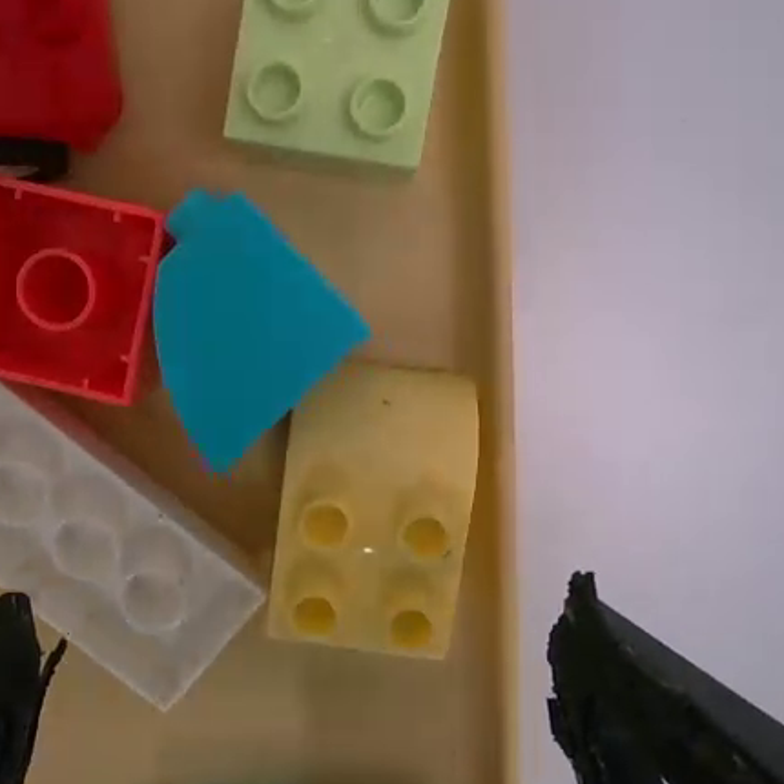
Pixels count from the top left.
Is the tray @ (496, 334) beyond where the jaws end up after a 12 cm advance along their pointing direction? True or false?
false
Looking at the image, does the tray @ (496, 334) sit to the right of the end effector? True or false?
true
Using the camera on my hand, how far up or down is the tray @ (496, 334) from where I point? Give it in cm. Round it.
2 up
